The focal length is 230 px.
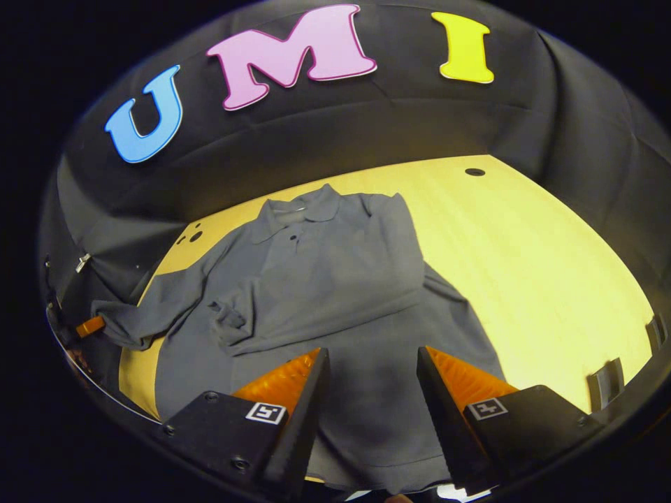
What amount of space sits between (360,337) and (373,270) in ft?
0.32

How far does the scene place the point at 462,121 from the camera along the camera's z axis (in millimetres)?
447

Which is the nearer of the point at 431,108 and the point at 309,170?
the point at 431,108

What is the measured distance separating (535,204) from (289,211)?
1.844 feet

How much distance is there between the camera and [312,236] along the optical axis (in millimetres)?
435

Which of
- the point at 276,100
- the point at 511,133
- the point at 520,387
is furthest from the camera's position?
the point at 511,133

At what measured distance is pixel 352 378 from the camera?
7.87 inches

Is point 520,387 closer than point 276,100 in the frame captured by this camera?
Yes

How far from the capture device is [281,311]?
29.1 cm

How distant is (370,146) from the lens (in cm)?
54.3

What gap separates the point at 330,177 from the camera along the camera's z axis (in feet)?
2.09

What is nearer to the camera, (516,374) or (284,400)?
(284,400)

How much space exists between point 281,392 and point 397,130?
0.63m

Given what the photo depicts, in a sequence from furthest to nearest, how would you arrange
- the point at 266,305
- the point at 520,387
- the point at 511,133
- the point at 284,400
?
the point at 511,133
the point at 266,305
the point at 520,387
the point at 284,400

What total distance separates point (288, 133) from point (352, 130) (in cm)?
16.2

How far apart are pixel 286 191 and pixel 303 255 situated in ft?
1.19

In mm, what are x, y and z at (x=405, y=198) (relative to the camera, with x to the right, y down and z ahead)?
(148, -133, 457)

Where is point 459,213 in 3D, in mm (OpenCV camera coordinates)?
(228, -83, 367)

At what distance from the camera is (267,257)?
0.43 metres

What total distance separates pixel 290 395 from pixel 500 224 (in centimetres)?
40.4

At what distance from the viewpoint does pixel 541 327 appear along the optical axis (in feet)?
0.53

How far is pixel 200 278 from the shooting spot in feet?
1.40

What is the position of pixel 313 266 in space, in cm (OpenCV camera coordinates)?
(-3.4, 2.6, 34.7)
